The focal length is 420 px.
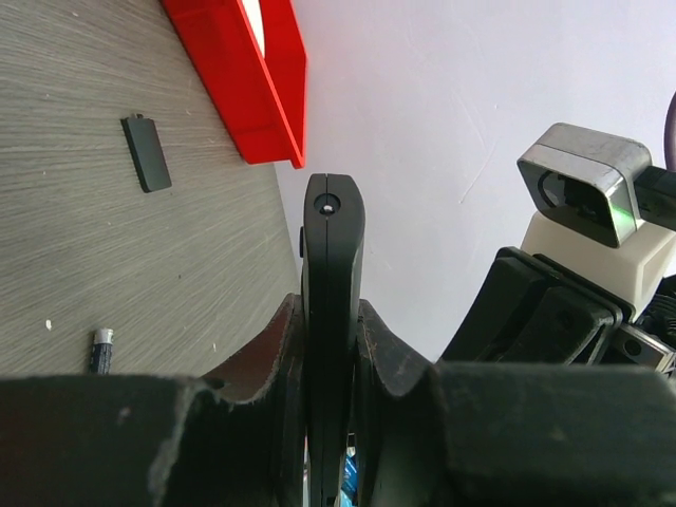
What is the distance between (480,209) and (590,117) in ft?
0.75

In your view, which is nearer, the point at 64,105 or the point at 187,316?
the point at 64,105

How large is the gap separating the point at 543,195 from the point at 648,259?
4.5cm

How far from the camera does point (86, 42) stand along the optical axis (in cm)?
27.8

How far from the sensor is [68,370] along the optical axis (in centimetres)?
22.4

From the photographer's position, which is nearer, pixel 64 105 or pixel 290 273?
pixel 64 105

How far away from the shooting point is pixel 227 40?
406 mm

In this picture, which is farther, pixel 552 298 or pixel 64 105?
pixel 64 105

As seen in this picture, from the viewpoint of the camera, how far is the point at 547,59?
0.66 meters

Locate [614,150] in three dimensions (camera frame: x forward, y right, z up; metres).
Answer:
(0.145, 0.097, 0.037)

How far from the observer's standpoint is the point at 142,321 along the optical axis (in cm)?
29.2

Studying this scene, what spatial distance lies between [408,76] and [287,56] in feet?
0.67

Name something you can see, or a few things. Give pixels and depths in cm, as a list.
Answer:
- slim black plastic remote control (333, 243): 8.7 cm

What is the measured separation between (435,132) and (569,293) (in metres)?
0.60

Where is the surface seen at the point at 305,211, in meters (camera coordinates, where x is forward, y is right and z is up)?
(0.091, -0.007, 0.010)

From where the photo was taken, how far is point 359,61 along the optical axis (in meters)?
0.69

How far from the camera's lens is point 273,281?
596mm

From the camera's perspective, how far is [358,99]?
710mm
